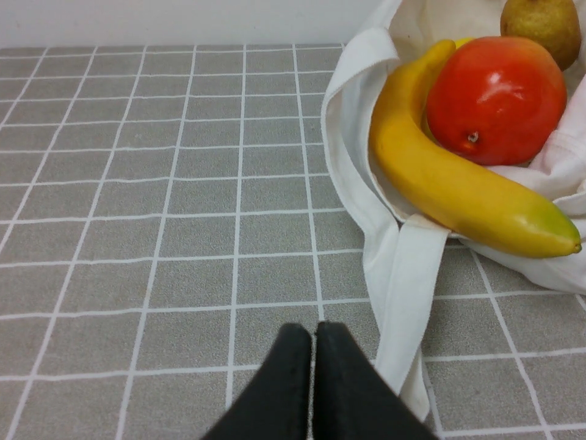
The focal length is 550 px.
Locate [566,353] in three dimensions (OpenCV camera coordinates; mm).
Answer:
(136, 66, 271)

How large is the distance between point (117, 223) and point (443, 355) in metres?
0.208

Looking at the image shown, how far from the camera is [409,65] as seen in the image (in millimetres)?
355

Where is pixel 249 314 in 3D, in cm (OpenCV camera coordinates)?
(-2.3, 5.0, 29.1)

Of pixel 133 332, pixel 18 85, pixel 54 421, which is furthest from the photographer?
pixel 18 85

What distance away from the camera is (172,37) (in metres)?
0.531

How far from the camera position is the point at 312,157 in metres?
0.397

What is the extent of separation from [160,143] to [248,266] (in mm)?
144

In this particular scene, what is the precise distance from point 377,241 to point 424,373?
6.9 cm

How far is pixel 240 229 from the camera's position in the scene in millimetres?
341

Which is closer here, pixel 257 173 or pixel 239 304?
pixel 239 304

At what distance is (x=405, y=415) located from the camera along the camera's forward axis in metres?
0.080

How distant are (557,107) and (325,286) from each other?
0.158 meters

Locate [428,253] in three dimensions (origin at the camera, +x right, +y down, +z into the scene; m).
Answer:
(0.066, 0.017, 0.269)

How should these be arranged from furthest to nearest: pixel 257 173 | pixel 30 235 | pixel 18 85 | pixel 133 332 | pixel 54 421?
pixel 18 85, pixel 257 173, pixel 30 235, pixel 133 332, pixel 54 421

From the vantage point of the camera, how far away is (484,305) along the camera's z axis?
11.59 inches

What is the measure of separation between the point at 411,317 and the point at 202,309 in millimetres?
110

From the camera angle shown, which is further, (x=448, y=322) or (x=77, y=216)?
(x=77, y=216)

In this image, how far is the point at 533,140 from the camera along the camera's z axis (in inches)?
11.80

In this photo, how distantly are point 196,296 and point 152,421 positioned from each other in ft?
0.240

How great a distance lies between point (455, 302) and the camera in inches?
11.69

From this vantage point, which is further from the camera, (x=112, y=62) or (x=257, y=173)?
(x=112, y=62)

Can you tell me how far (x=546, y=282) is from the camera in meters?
0.292
